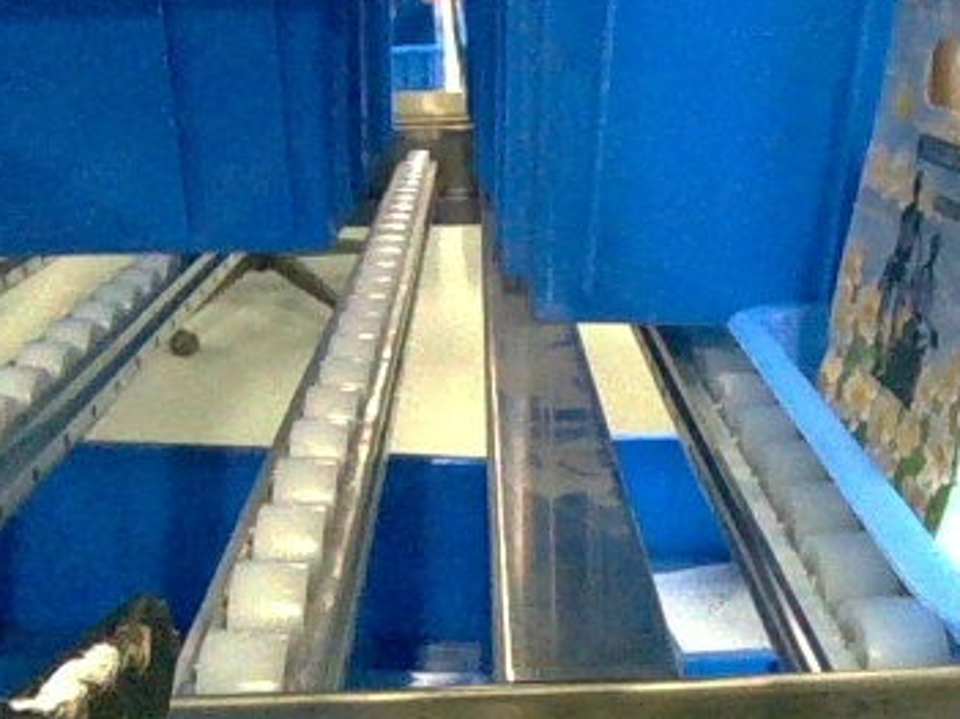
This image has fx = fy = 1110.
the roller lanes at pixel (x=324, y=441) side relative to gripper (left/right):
left
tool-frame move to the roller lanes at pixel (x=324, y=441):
3.4 inches to the left, 6.3 inches down, 10.4 inches forward
